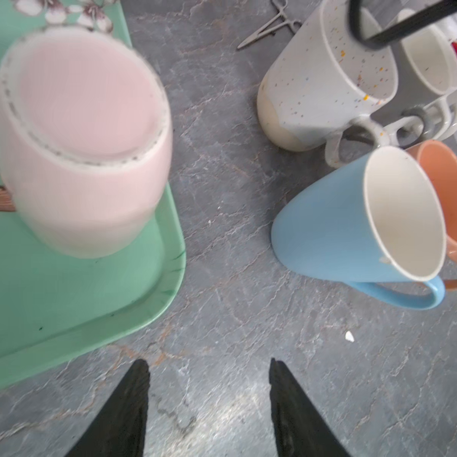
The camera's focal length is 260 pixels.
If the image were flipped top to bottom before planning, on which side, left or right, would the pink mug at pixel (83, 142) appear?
left
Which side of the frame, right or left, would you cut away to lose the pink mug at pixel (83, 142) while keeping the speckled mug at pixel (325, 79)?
left
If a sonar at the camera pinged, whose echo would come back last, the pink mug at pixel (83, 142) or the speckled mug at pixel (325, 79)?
the speckled mug
